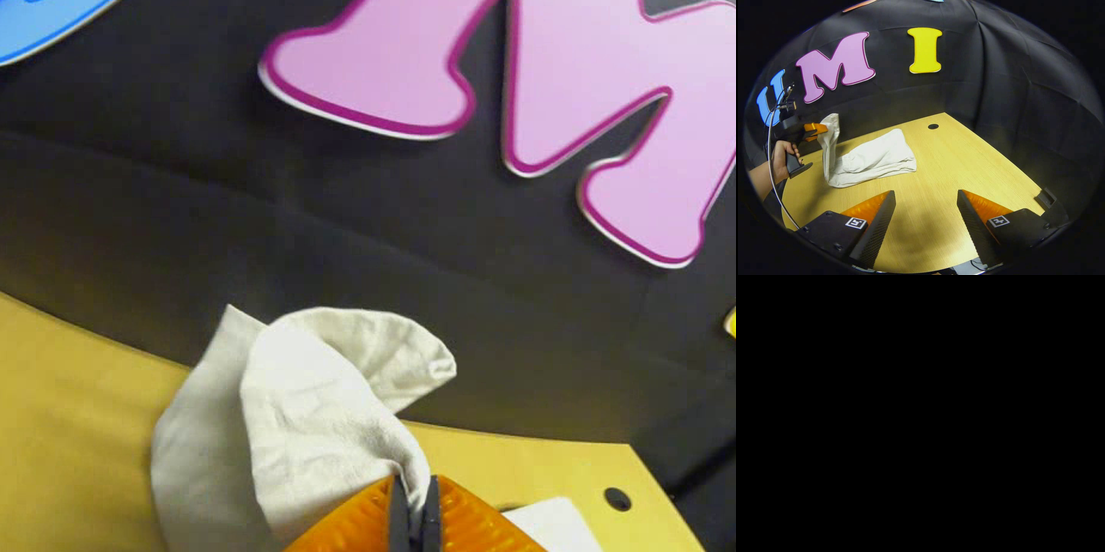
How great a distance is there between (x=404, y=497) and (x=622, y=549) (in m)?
0.43

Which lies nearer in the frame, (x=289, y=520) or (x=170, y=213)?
(x=289, y=520)

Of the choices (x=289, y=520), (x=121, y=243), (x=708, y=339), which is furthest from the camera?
(x=708, y=339)

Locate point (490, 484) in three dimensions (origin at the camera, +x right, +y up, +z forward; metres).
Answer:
(0.133, -0.268, 0.359)

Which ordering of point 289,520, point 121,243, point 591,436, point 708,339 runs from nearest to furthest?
point 289,520 → point 121,243 → point 708,339 → point 591,436

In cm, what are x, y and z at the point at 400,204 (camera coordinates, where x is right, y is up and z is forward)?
(2.0, 5.2, 23.8)

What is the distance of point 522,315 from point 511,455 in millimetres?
257

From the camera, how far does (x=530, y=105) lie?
193 mm

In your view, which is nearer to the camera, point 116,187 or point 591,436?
point 116,187

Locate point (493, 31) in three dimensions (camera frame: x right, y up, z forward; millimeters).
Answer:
(64, 162, 169)

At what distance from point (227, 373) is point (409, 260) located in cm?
14.6

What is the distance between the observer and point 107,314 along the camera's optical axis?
317 millimetres

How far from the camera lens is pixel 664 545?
10.39 inches

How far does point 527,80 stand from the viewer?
183 millimetres

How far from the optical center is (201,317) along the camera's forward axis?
0.31 meters

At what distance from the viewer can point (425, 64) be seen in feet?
0.60

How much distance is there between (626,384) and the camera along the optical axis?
35.6 cm

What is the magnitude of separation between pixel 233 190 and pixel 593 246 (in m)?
0.26

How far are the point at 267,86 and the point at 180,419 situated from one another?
21.9 cm

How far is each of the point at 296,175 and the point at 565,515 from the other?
18.17 inches

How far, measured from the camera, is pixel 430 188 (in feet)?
0.76

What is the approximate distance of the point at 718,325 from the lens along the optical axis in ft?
0.97

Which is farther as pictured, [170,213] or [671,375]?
[671,375]
